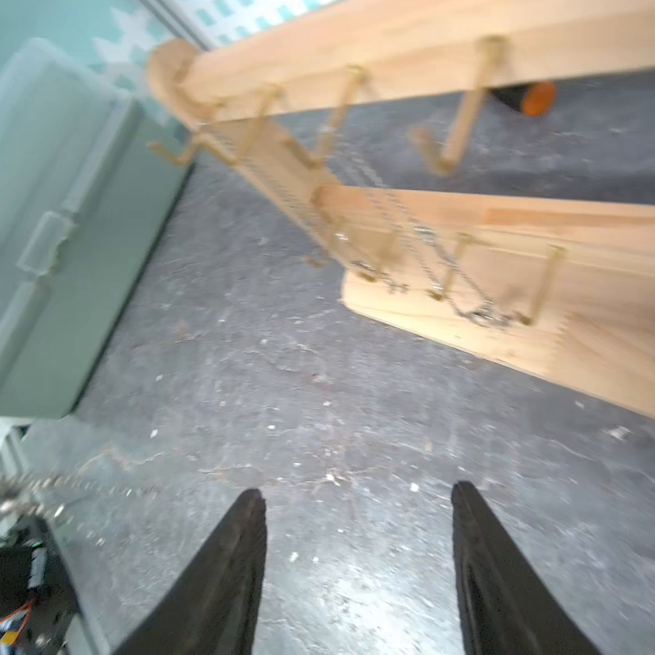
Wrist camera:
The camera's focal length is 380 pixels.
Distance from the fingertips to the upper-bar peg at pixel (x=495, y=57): eleven centimetres.
